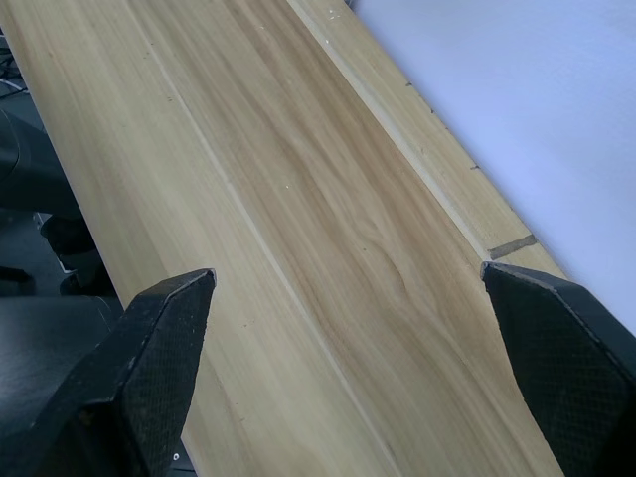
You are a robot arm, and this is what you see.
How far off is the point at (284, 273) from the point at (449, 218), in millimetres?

137 millimetres

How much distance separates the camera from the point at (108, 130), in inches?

11.4 inches

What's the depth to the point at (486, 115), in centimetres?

32.2 centimetres

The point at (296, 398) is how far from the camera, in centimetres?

23.5 centimetres

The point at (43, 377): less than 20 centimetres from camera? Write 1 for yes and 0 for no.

0

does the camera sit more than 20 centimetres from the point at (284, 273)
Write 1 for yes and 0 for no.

1

